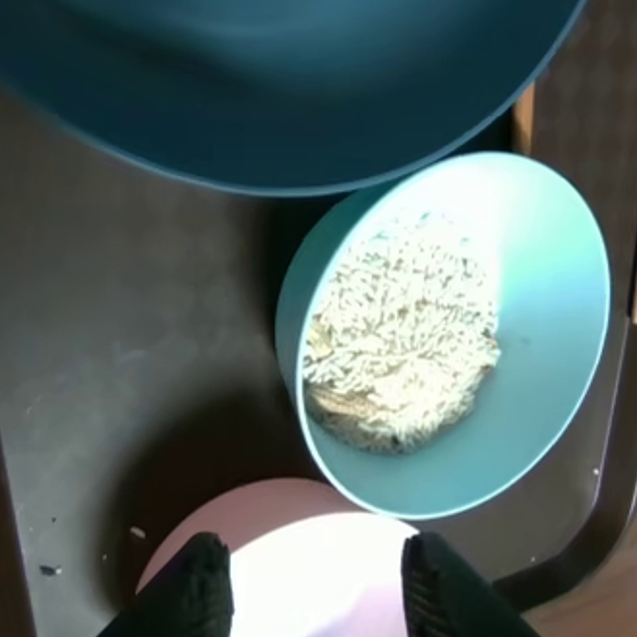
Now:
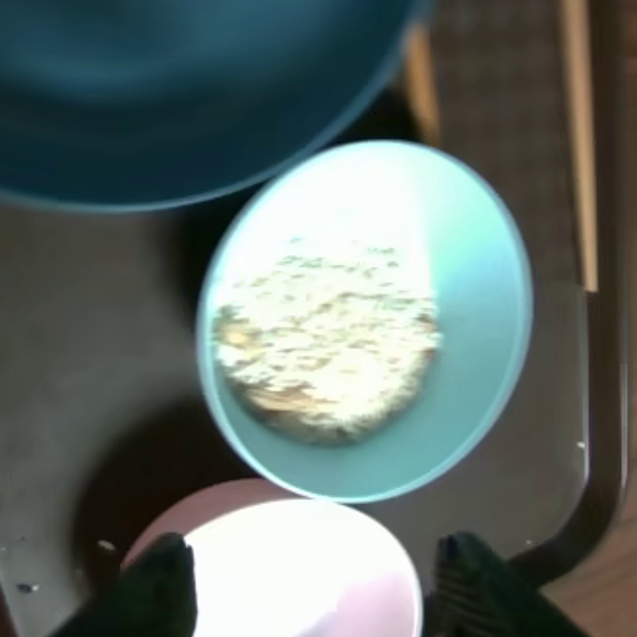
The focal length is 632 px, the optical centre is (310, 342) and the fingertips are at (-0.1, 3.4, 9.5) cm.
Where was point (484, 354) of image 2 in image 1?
[548, 379]
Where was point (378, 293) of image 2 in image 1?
[451, 304]
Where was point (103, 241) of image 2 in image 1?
[185, 218]
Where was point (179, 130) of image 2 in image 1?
[295, 114]
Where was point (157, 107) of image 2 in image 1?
[271, 84]
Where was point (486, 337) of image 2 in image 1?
[550, 362]
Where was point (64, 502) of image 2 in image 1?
[102, 485]
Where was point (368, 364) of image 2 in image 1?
[433, 376]
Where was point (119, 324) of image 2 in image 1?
[188, 306]
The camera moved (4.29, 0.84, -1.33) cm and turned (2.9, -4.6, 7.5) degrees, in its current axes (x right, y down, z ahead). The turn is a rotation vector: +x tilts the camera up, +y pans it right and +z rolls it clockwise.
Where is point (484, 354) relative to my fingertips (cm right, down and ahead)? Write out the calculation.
Same point in image 1: (548, 379)
Lens distortion: small
Without the rotation = (548, 379) rotated by (-2.9, 4.6, -7.5) degrees = (614, 377)
Parallax in x = 614 − 484 = 130 px
Pixels from centre = 614 − 310 = 304 px
Depth = (focal length × move right − pixels from centre × move ahead) / parallax = (632 × 4.29 − 304 × (-1.33)) / 130 = (2711.28 − (-404.32)) / 130 = 3115.6 / 130 = 24.0 cm
Right of the camera = (x − centre x) × depth / focal length = (484 − 310) × 24.0 / 632 = 6.6 cm
Down from the camera = (y − centre y) × depth / focal length = (354 − 342) × 24.0 / 632 = 0.5 cm
Offset = (right, down, depth) − fingertips = (6.6, 0.5, 24.0) − (-0.1, 3.4, 9.5) = (6.7, -2.9, 14.5) cm
Between the fingers? no
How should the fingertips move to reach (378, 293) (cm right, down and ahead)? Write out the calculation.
Same point in image 1: (451, 304)
Lens distortion: small
Without the rotation = (451, 304) rotated by (-2.9, 4.6, -7.5) degrees = (501, 314)
Parallax in x = 501 − 378 = 123 px
Pixels from centre = 501 − 310 = 191 px
Depth = (focal length × move right − pixels from centre × move ahead) / parallax = (632 × 4.29 − 191 × (-1.33)) / 123 = (2711.28 − (-254.03)) / 123 = 2965.31 / 123 = 24.1 cm
Right of the camera = (x − centre x) × depth / focal length = (378 − 310) × 24.1 / 632 = 2.6 cm
Down from the camera = (y − centre y) × depth / focal length = (293 − 342) × 24.1 / 632 = -1.9 cm
Offset = (right, down, depth) − fingertips = (2.6, -1.9, 24.1) − (-0.1, 3.4, 9.5) = (2.7, -5.3, 14.6) cm
Between the fingers? no
